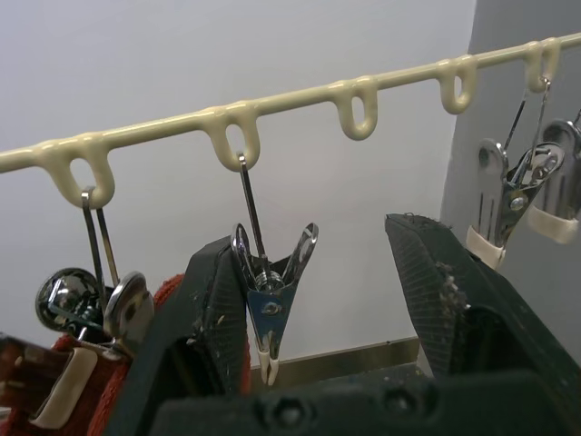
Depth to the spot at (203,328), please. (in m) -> ~0.065 metres.
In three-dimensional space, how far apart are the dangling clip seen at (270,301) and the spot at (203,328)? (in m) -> ~0.033 metres.
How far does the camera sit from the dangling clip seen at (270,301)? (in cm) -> ~9.7 centimetres.
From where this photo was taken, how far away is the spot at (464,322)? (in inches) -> ~2.6 inches.
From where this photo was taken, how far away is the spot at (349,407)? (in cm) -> ~5.2 centimetres.
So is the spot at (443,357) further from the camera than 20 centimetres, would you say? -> Nope.
